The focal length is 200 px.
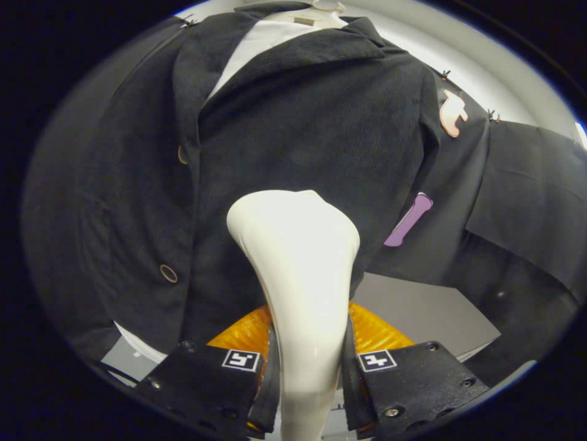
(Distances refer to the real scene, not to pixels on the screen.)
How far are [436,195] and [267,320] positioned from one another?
85.9 cm

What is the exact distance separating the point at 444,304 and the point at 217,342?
2.111 ft

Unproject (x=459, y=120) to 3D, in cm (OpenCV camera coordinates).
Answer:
(68.6, -51.0, 52.5)

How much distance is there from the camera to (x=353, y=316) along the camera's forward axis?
0.352 feet

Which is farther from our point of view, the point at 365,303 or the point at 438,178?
the point at 438,178

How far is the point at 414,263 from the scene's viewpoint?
78.3cm

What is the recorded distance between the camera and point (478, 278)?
0.573 m

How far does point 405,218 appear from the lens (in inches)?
27.76

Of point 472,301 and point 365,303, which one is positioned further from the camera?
point 472,301

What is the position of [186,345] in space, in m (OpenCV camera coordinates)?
(-0.052, 0.064, 0.064)

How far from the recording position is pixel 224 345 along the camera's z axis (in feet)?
0.254

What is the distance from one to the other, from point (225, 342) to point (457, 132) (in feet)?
3.257

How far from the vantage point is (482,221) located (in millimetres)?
581

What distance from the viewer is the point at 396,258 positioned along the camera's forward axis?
0.791 m

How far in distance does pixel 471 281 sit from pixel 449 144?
71.4 cm

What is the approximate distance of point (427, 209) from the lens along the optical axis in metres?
0.696

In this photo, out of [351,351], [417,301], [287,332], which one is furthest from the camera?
[417,301]
